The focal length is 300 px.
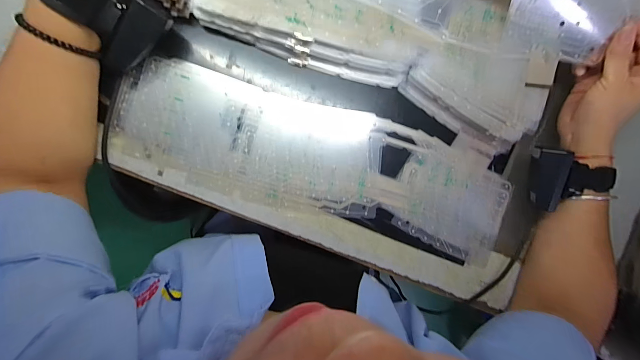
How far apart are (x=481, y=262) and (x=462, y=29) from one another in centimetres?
27.4

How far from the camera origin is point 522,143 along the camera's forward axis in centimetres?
36.6

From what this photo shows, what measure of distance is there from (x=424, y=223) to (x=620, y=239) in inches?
10.33

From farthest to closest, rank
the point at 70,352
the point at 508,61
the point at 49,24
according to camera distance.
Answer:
the point at 508,61 > the point at 49,24 > the point at 70,352

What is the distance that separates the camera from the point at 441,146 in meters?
0.360

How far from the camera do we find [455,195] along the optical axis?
14.44 inches

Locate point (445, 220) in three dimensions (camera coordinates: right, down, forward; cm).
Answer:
(15.4, 5.0, 36.8)

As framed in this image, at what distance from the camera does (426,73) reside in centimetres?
32.9

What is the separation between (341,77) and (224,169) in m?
0.168

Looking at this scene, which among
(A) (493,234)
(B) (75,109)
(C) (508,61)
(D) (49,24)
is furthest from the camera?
(A) (493,234)

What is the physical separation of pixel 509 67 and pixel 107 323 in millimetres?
421

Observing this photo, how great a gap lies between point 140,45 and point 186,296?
236mm

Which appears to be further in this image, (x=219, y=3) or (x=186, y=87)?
(x=186, y=87)

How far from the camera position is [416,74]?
332mm

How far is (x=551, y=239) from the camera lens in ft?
1.139

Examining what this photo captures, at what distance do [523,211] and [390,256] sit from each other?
0.551ft

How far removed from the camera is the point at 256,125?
13.22 inches

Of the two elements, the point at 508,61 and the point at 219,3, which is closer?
the point at 219,3

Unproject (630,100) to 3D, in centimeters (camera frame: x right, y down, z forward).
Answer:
(32.2, -8.3, 31.2)

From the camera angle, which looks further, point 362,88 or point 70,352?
point 362,88

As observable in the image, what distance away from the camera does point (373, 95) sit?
35.3cm

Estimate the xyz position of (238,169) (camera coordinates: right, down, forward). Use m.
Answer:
(-0.091, -0.011, 0.336)

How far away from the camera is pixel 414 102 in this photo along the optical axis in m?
0.357
